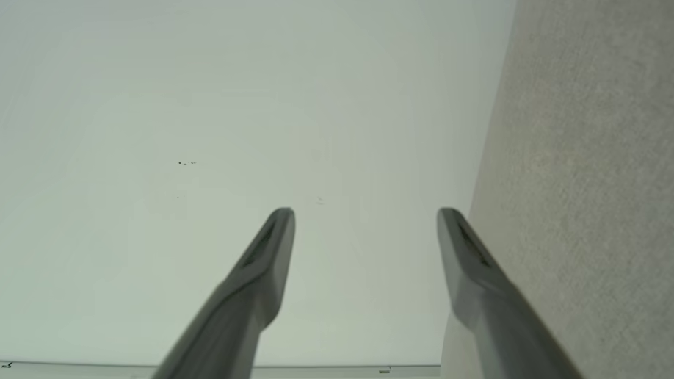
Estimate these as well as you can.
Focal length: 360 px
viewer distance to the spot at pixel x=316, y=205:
76 centimeters
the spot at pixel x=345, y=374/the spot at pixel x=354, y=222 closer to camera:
The spot at pixel x=354, y=222
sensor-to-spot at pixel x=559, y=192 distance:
23 centimeters
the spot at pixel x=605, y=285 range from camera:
19 centimeters
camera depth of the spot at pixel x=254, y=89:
62 centimeters
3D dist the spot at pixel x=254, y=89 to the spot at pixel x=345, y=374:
92 centimeters
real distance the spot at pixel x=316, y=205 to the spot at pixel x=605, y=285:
60 centimeters
